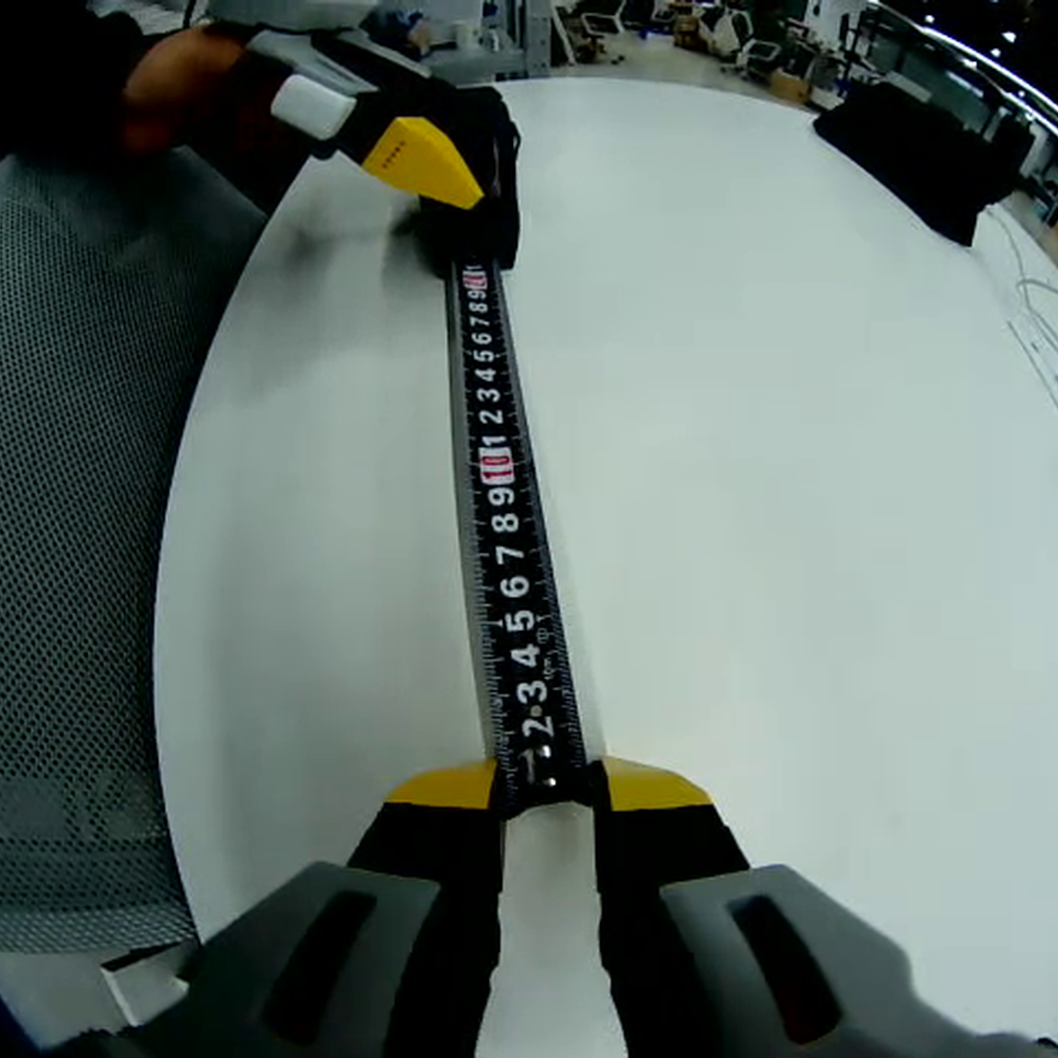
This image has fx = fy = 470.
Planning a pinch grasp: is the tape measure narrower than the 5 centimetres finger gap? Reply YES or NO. YES
